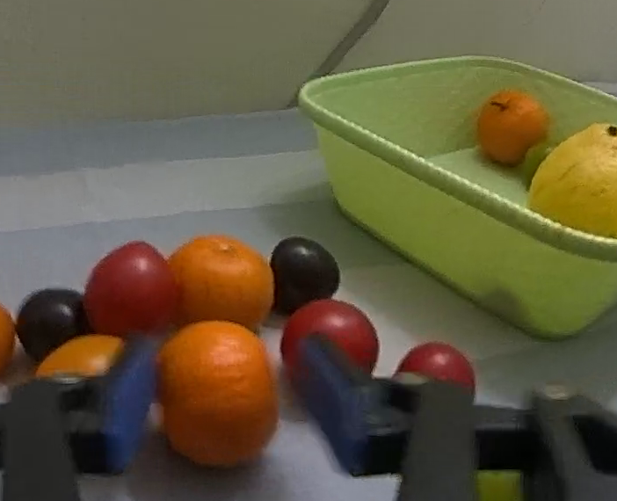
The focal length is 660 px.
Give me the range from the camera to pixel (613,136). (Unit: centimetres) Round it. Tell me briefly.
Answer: The range from the camera to pixel (613,136) is 24 cm.
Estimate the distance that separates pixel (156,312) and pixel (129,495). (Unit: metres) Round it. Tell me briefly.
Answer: From pixel (156,312) to pixel (129,495) it is 0.05 m.
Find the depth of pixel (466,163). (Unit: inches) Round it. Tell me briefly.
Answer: Pixel (466,163) sits 14 in from the camera.
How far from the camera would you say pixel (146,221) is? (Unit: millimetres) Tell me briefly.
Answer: In camera coordinates, pixel (146,221) has a depth of 278 mm.
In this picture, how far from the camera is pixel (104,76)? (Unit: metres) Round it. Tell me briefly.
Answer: In this image, the depth of pixel (104,76) is roughly 0.36 m.
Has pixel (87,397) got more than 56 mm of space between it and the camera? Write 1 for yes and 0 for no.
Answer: 1
